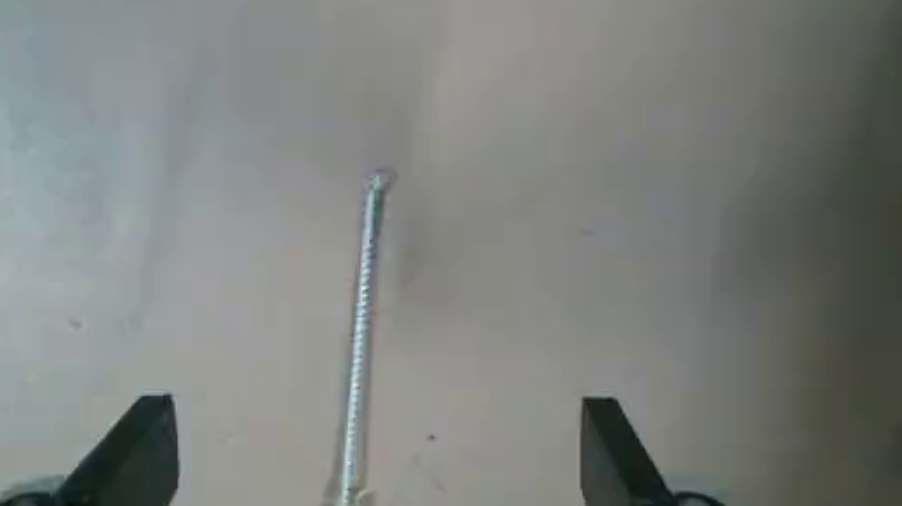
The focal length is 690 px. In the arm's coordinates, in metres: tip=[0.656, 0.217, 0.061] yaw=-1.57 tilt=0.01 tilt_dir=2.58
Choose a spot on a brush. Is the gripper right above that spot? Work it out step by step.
Brush: pixel (361, 324)
Going straight down, the gripper lands at: (395, 323)
Error right in the picture: about -0.010 m
Error up in the picture: about 0.000 m
Picture right, in the arm's axes = (cos(yaw), sin(yaw)) = (cos(-1.57), sin(-1.57)) = (0.001, -1.000)
Picture up, in the arm's axes = (-sin(yaw), cos(yaw)) = (1.000, 0.001)
Move = error right * picture right + error up * picture up = -0.010 * (0.001, -1.000) + 0.000 * (1.000, 0.001) = (0.000, 0.010) m
Target = tip + move = (0.656, 0.217) + (0.000, 0.010) = (0.656, 0.227) m
Distance to move = sqrt(0.000^2 + 0.010^2) = 0.010 m
Lined up (within 0.02 m)? 0.010 < 0.02, so yes
